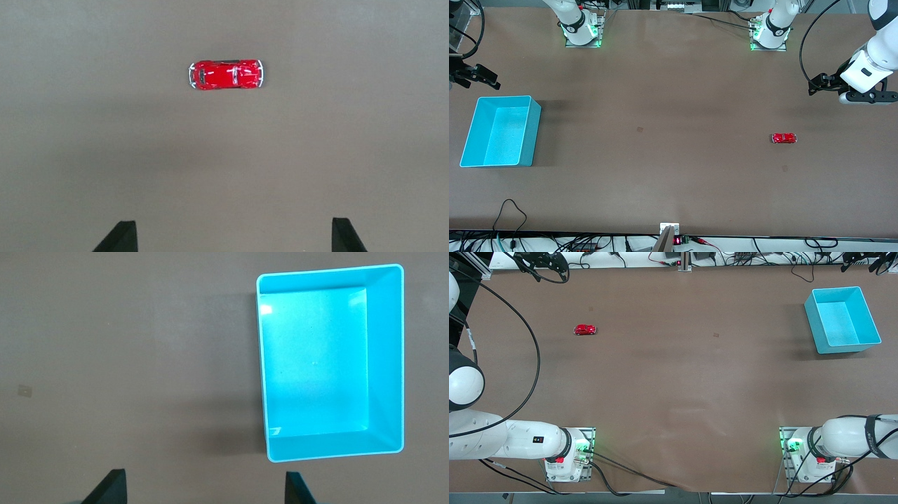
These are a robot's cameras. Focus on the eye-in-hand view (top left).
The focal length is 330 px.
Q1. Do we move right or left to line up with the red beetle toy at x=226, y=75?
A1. left

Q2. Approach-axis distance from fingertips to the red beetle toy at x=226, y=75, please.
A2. 351 mm

